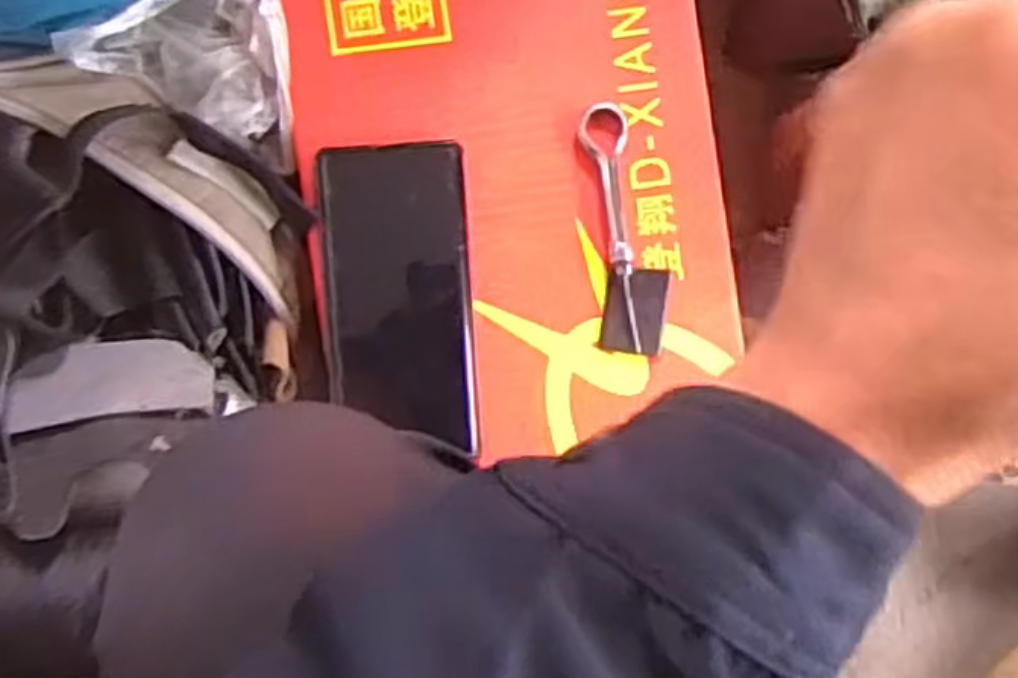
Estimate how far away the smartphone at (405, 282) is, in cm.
54.3
